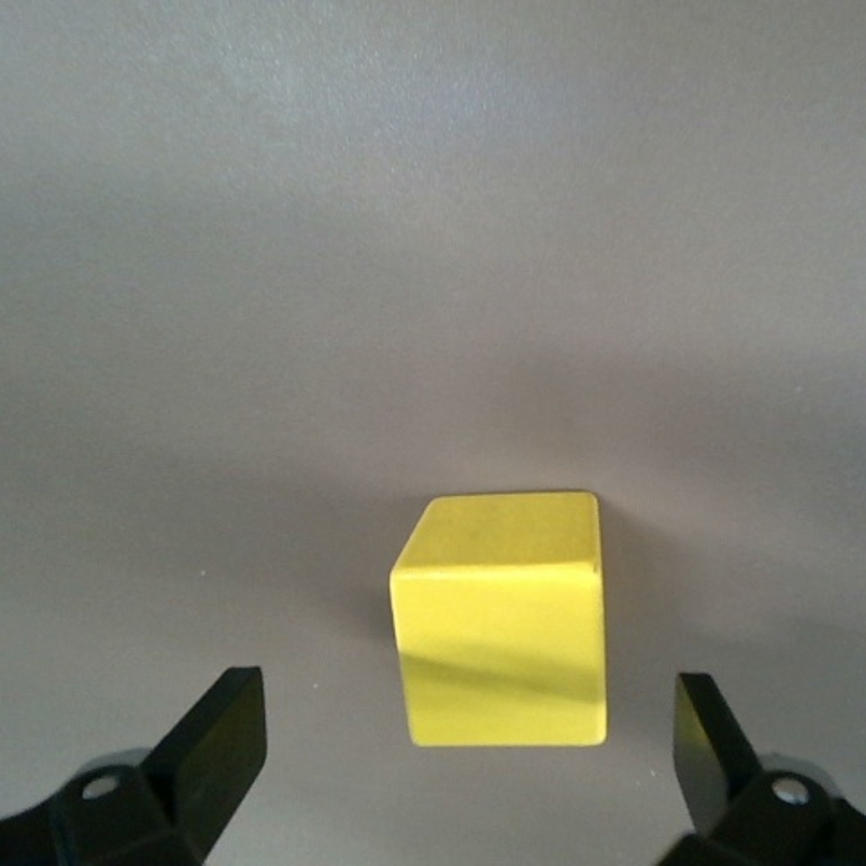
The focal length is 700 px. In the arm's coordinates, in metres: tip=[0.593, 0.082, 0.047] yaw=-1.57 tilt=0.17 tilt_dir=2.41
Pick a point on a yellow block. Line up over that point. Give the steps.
Yellow block: pixel (495, 581)
Spot straight below the gripper: (477, 685)
Gap right in the image ≈ 0.005 m
Gap up in the image ≈ 0.027 m
Image right, in the arm's axes = (cos(yaw), sin(yaw)) = (cos(-1.57), sin(-1.57)) = (0.001, -1.000)
Image up, in the arm's axes = (-sin(yaw), cos(yaw)) = (1.000, 0.001)
Move = gap right × image right + gap up × image up = 0.005 × (0.001, -1.000) + 0.027 × (1.000, 0.001) = (0.027, -0.005) m
Goal = tip + move = (0.593, 0.082) + (0.027, -0.005) = (0.620, 0.077) m
Length of the move = √(0.027² + (-0.005)²) = 0.027 m
Lined up already (within 0.02 m)? 0.027 ≥ 0.02, so no
